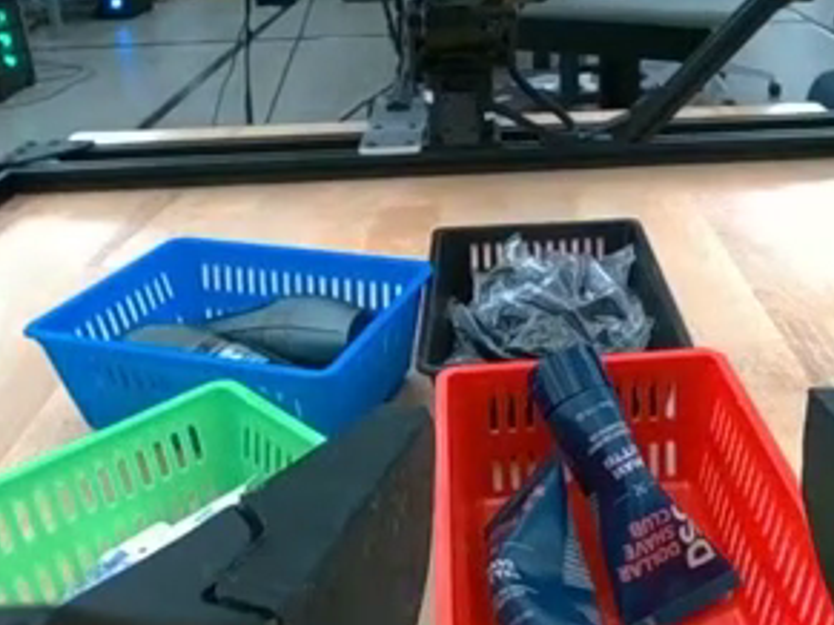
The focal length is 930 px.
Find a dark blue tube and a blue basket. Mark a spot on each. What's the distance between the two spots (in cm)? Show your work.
Dark blue tube: pixel (672, 574), depth ≈ 31.1 cm
Blue basket: pixel (199, 279), depth ≈ 49.8 cm
Gap across the image ≈ 24.5 cm
Depth gap = 49.8 - 31.1 = 18.7 cm
Straight-line distance = √(gap across the image² + depth gap²) = √(24.5² + 18.7²) = 30.8 cm
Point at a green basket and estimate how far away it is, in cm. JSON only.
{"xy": [1, 546], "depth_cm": 30.4}
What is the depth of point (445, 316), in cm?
44.5
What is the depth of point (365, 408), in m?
0.413
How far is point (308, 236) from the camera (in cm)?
65.6
